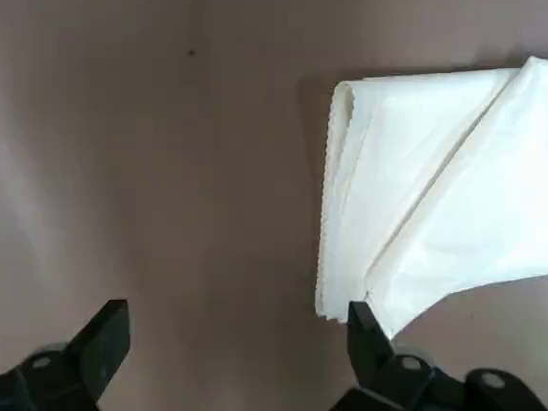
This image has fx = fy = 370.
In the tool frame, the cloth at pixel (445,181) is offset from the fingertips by 176 millimetres to the right, 31 millimetres up and 195 millimetres forward.
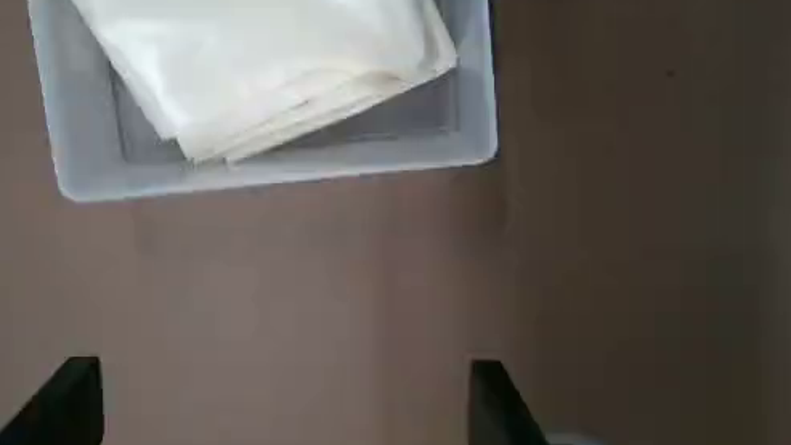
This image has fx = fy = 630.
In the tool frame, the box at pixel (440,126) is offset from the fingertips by 102 millimetres to the right, 36 millimetres up and 392 millimetres forward.
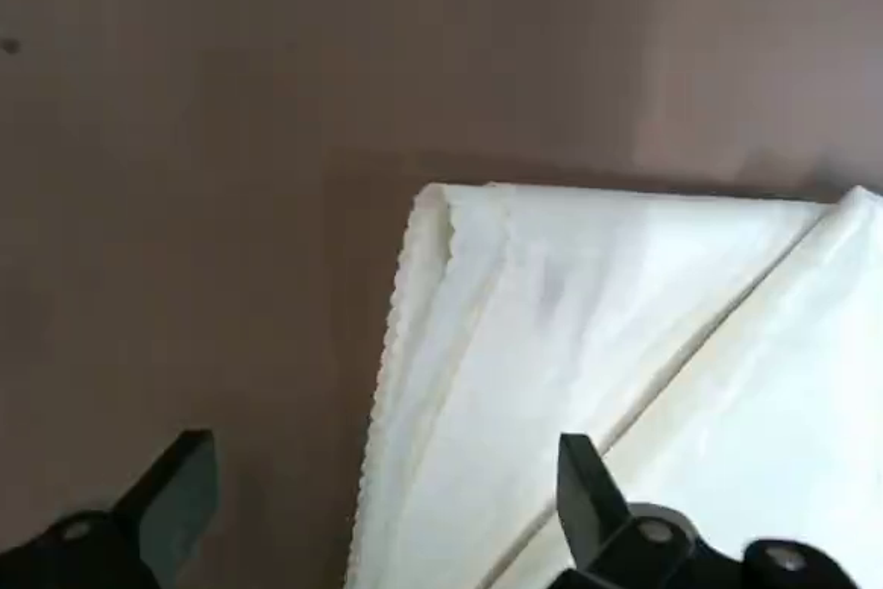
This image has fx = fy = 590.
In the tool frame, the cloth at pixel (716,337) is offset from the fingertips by 127 millimetres to the right, 5 millimetres up and 86 millimetres forward.
